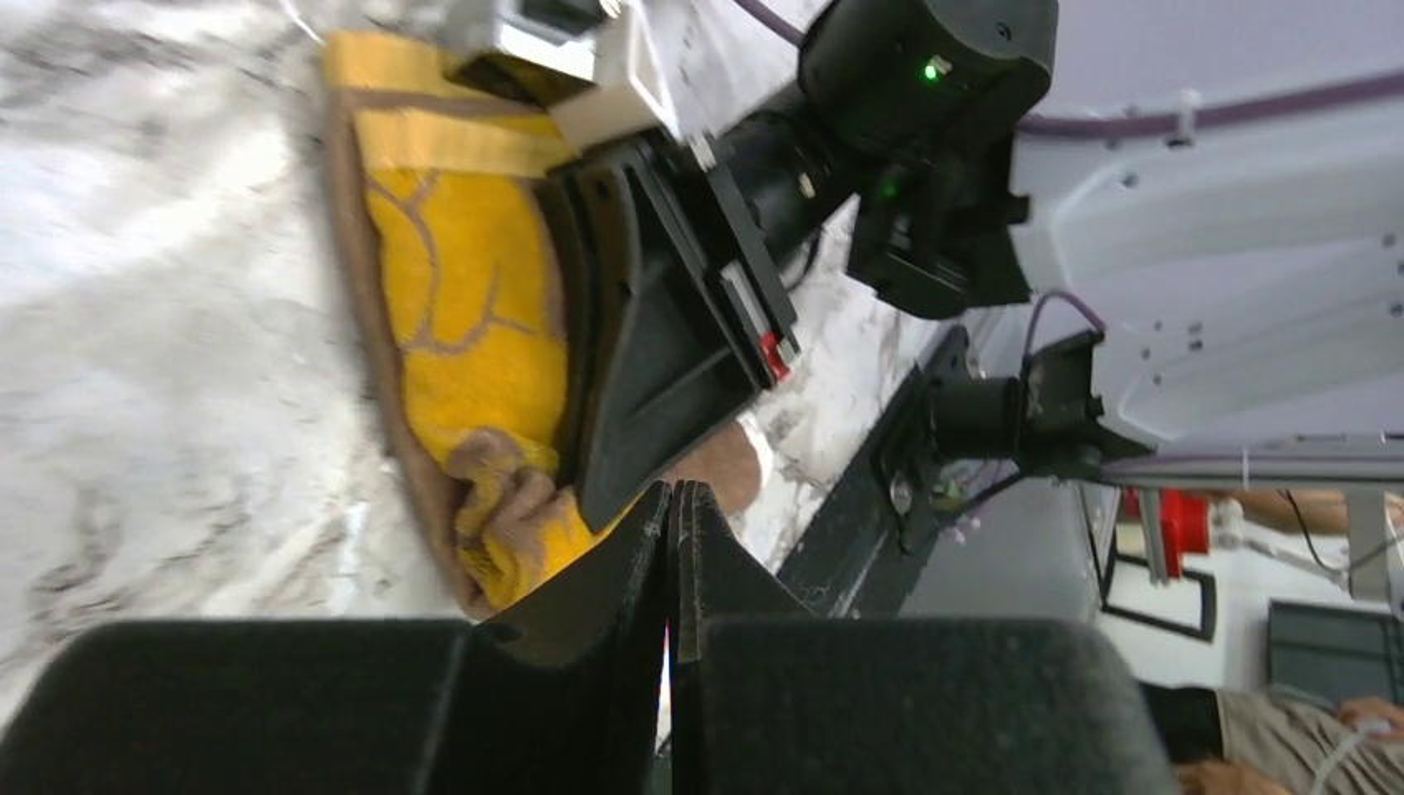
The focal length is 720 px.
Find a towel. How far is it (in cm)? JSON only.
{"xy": [441, 149], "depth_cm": 21.2}
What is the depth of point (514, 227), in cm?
24.3
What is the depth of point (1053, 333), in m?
0.772
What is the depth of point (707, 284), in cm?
24.4
